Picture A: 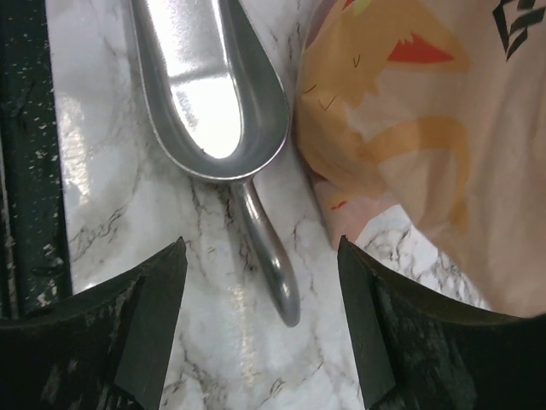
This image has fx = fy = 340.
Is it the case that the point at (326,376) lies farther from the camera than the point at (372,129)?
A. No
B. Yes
B
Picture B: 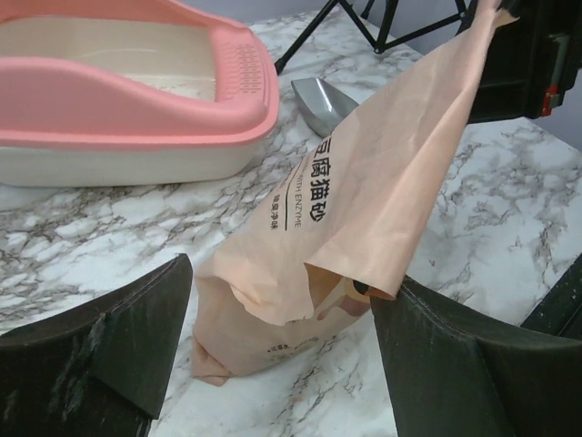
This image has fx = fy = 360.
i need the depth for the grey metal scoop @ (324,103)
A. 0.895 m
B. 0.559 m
B
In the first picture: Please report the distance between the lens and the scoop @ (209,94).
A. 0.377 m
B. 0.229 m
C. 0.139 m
B
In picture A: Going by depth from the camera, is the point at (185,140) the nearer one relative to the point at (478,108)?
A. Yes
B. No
B
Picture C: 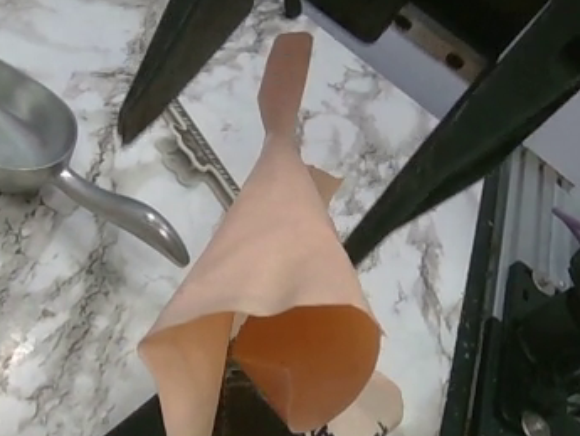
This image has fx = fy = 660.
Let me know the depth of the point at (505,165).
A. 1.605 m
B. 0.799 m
B
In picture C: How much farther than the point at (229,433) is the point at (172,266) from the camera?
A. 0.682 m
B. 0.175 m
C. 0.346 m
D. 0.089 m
C
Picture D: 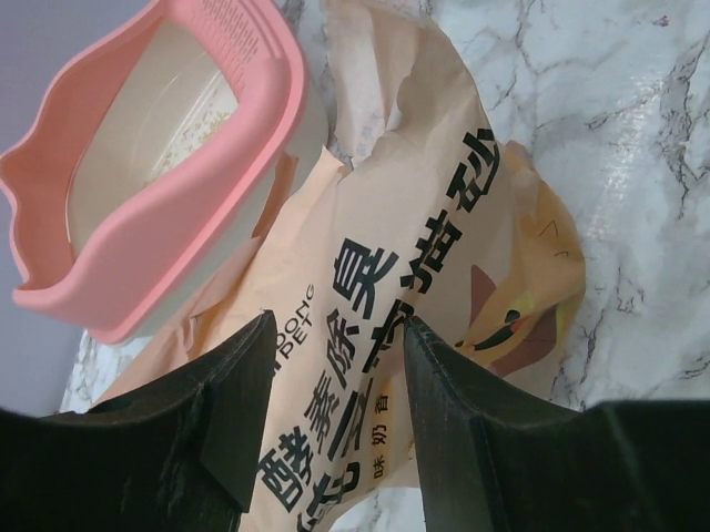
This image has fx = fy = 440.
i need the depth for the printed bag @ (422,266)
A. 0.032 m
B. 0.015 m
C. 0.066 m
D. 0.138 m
D
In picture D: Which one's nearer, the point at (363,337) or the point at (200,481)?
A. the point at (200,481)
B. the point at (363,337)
A
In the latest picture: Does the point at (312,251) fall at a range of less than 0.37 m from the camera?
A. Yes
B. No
A
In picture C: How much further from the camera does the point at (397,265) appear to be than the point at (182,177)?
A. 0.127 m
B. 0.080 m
B
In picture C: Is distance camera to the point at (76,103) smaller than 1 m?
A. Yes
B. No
A
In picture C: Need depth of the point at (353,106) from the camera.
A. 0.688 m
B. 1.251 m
A
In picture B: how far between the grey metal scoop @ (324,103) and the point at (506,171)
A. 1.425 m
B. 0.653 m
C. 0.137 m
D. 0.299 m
D
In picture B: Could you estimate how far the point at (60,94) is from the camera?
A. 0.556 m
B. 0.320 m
B
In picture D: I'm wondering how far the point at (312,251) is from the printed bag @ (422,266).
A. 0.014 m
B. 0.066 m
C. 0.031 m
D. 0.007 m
B
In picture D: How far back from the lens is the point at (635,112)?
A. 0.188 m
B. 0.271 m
B
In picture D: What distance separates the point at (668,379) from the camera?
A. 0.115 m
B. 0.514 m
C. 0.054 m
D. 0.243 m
D
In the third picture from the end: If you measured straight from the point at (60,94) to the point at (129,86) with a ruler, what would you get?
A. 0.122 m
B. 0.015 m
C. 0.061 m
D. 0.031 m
C
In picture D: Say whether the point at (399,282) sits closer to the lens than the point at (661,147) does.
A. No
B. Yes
B
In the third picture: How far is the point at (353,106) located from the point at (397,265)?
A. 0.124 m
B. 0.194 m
B
